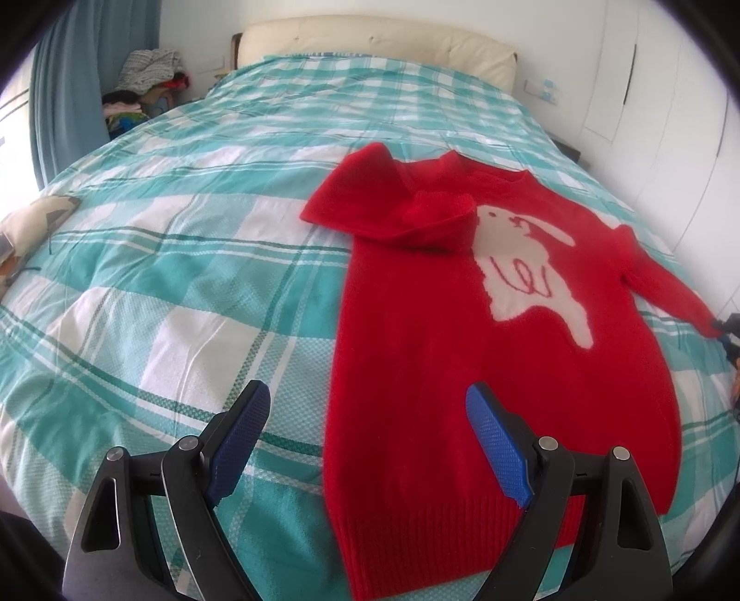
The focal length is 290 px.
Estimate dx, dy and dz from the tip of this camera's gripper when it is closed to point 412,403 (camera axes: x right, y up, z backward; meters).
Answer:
(0.027, -0.020, -0.024)

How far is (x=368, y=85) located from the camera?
1.003 metres

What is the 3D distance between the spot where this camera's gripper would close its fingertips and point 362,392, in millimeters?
31

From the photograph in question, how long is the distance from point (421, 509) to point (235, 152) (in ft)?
1.685

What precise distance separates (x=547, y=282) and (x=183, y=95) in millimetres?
2460

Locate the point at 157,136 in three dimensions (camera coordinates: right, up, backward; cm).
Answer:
(-59.6, 48.8, -53.7)

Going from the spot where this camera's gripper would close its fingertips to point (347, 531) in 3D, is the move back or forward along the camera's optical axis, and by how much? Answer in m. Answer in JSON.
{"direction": "back", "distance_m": 0.025}

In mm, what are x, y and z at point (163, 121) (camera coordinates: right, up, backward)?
(-776, 714, -710)

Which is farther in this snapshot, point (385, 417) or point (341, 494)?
point (385, 417)

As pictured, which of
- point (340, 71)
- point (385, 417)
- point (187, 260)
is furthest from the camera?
point (340, 71)

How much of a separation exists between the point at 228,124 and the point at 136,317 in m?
0.637

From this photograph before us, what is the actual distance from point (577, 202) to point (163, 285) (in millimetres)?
619

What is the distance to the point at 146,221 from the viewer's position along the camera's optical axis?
26.6cm

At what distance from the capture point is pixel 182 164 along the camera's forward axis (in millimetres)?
373

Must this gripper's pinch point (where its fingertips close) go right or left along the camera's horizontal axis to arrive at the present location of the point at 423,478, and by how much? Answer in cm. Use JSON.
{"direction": "right", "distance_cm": 3.0}

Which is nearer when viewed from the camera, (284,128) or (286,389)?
(286,389)

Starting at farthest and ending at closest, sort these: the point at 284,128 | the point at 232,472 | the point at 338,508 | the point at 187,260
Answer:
the point at 284,128 > the point at 187,260 > the point at 338,508 > the point at 232,472

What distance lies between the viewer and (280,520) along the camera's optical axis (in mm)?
107

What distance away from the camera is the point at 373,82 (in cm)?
101.2

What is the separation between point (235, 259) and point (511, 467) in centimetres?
24.9

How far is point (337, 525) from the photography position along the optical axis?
10.8 centimetres

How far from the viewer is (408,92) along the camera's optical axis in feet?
3.237

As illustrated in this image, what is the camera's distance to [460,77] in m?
1.048

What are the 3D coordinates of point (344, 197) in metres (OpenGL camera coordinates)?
(-0.022, 0.111, -0.273)

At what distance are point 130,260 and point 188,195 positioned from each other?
0.127 metres

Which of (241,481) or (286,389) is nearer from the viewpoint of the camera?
(241,481)

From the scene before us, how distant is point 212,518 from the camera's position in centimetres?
4.6
